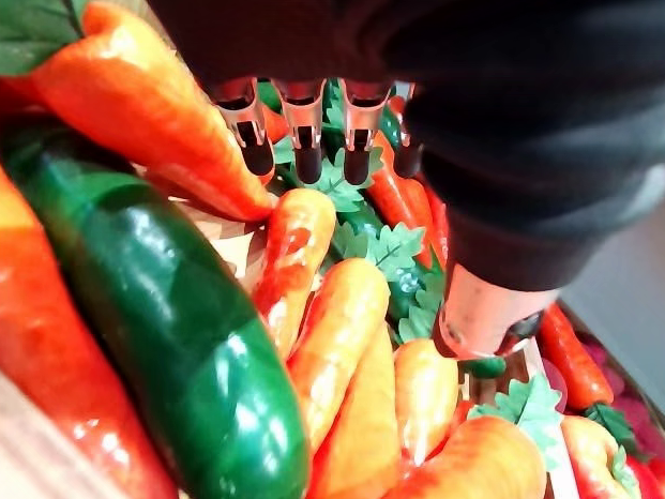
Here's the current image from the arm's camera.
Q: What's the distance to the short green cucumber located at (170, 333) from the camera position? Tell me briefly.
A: Roughly 93 millimeters from the viewpoint.
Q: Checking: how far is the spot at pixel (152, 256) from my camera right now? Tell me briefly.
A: Close to 102 millimeters.
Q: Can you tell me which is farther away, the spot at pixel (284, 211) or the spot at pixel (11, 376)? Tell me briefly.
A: The spot at pixel (284, 211) is deeper.
